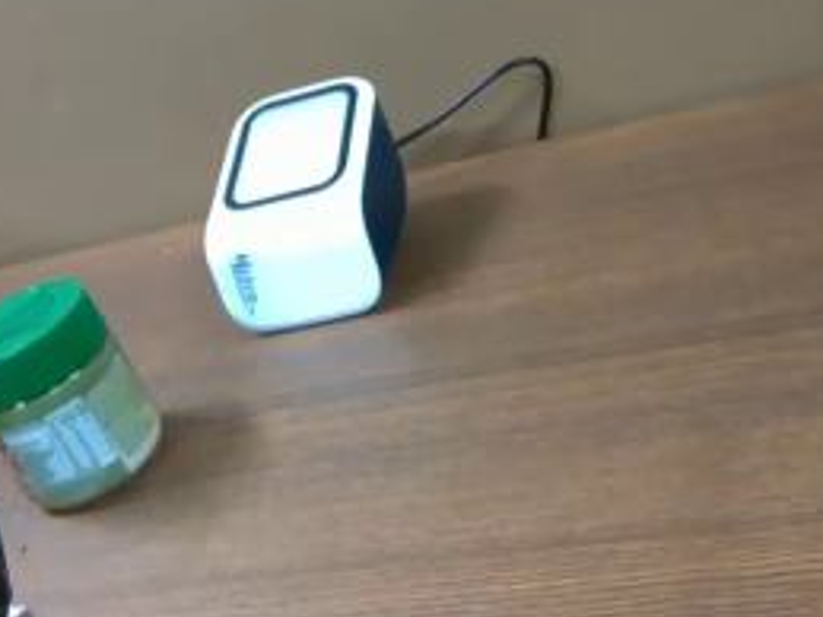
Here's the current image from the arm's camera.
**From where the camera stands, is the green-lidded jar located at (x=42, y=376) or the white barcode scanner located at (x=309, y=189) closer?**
green-lidded jar

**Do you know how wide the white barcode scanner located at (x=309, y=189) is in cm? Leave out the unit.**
10.7

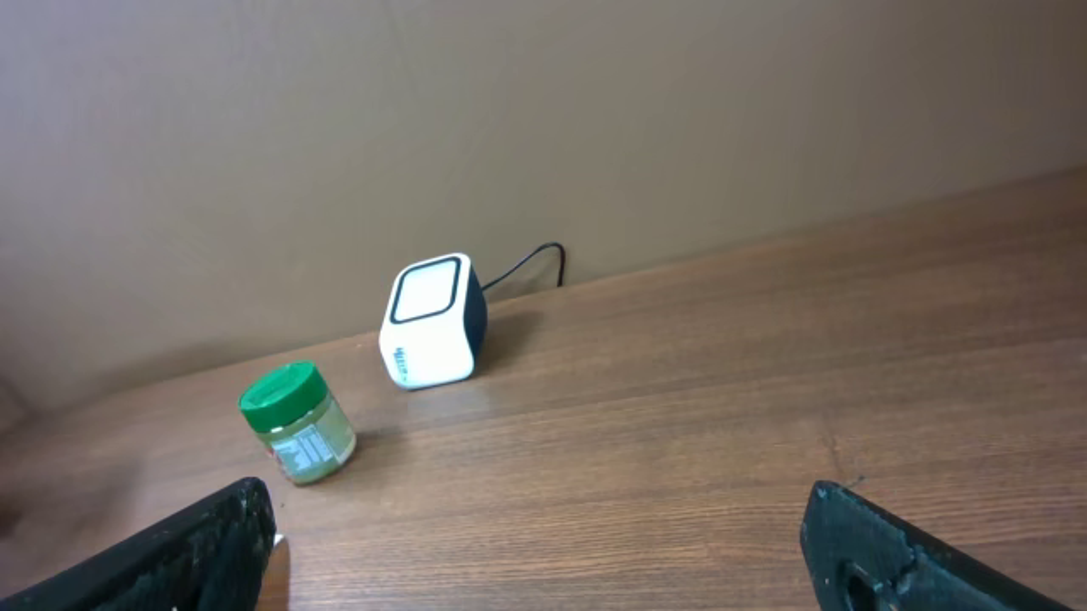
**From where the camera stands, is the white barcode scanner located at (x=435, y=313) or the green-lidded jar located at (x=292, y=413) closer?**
green-lidded jar

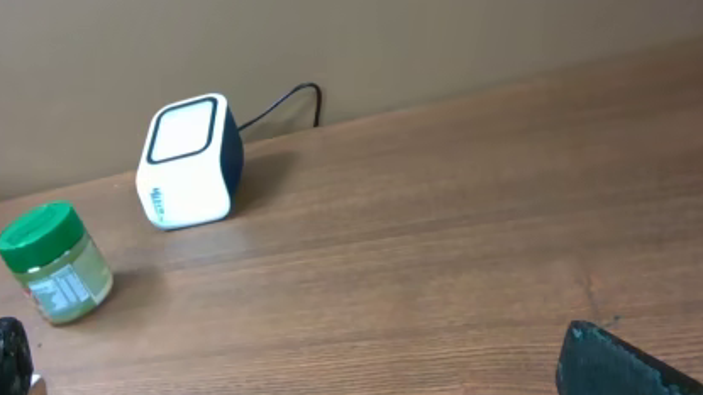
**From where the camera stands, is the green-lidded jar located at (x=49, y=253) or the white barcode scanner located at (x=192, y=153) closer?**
green-lidded jar

